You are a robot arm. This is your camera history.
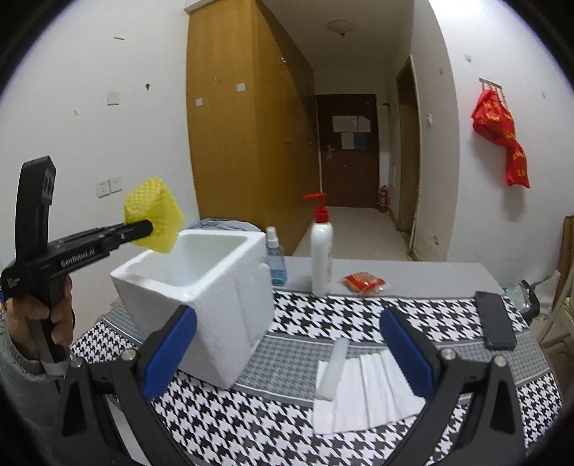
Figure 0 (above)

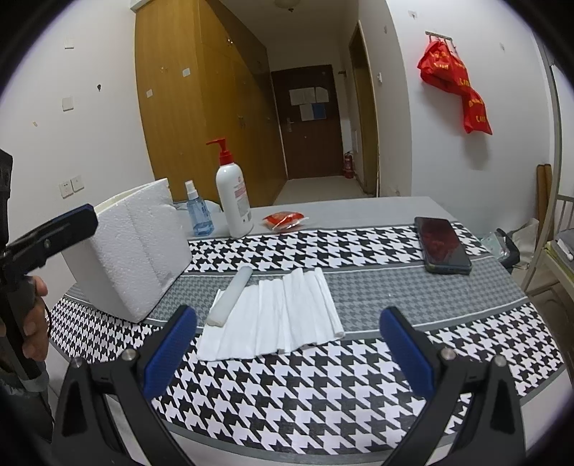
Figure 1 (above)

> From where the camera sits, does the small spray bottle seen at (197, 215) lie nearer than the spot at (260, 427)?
no
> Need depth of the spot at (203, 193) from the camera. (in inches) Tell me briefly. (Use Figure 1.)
About 59.8 inches.
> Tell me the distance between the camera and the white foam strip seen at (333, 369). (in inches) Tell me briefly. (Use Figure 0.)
10.2 inches from the camera.
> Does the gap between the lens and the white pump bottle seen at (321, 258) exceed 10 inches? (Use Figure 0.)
yes
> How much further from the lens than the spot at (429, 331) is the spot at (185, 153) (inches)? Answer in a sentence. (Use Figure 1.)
The spot at (185, 153) is farther by 46.5 inches.
